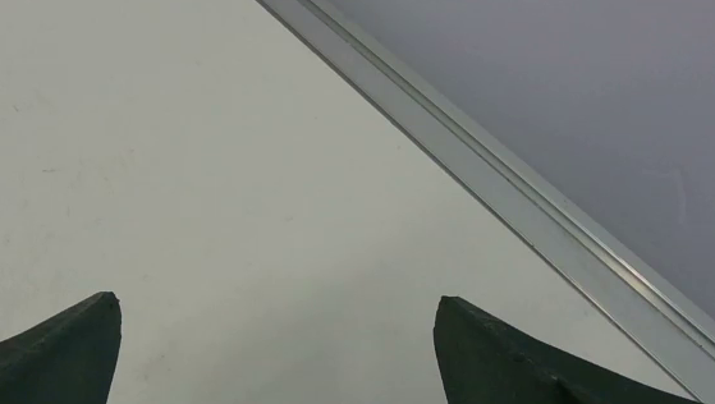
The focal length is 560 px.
distance from the surface at (88, 285) to the surface at (100, 297)? 13.9 cm.
I need to know which of the surface at (435, 100) and the surface at (100, 297) is farther from the camera. The surface at (435, 100).
Distance of the surface at (142, 120) from the lens? 32.5 cm.
How far back from the lens is the surface at (88, 285)? 25.3 cm.
